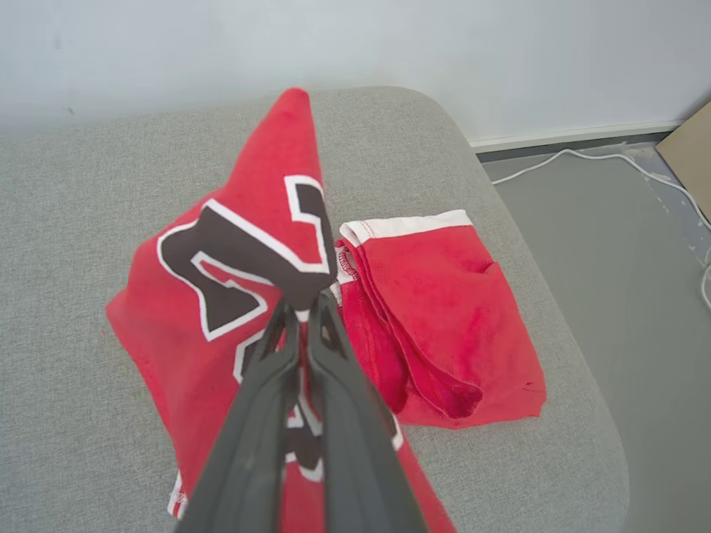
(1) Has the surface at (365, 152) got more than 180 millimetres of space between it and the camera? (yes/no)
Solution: Yes
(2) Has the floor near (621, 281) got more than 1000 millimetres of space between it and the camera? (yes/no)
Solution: No
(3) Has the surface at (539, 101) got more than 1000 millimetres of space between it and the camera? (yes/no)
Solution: No
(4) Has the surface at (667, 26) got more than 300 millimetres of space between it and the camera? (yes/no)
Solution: Yes
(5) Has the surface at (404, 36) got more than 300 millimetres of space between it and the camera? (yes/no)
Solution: Yes
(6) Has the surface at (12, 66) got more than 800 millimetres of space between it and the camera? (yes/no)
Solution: No
